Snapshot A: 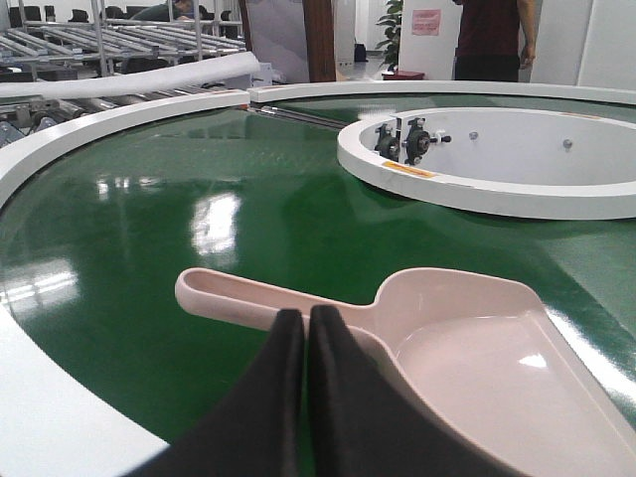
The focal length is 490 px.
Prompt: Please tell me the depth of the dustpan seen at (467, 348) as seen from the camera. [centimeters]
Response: approximately 37.9 centimeters

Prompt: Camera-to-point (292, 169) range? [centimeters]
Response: approximately 82.3 centimeters

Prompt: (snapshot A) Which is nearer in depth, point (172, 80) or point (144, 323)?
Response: point (144, 323)

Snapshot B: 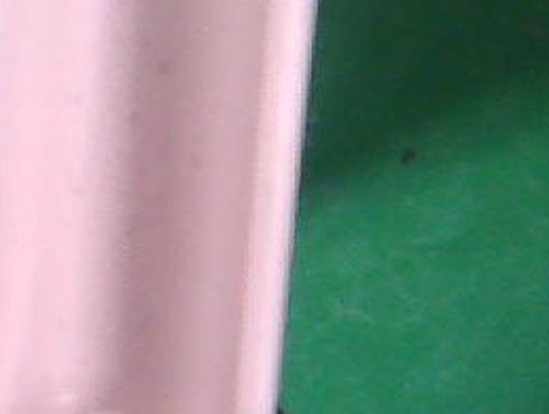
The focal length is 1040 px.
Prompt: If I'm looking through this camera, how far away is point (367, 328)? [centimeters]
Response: approximately 19.5 centimeters

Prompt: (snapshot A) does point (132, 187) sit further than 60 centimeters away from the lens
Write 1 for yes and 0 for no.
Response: 1

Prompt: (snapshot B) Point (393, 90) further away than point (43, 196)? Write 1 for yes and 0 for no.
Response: 1

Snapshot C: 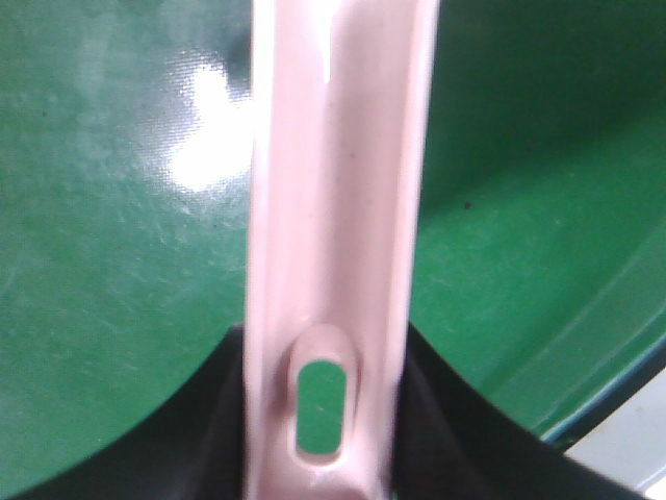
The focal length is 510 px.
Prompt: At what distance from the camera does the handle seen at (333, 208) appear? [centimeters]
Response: approximately 11.9 centimeters

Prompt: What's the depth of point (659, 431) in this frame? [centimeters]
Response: approximately 19.5 centimeters

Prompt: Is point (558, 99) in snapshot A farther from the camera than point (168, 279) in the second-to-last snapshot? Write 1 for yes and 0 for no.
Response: 1

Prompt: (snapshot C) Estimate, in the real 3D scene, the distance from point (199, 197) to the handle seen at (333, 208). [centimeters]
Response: approximately 7.6 centimeters

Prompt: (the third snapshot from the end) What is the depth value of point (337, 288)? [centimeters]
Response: approximately 46.7 centimeters

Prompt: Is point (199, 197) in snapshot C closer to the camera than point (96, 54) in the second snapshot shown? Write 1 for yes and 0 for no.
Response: 0

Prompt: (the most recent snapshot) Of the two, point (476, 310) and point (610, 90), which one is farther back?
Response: point (476, 310)

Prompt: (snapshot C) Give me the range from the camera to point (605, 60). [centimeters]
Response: approximately 15.0 centimeters

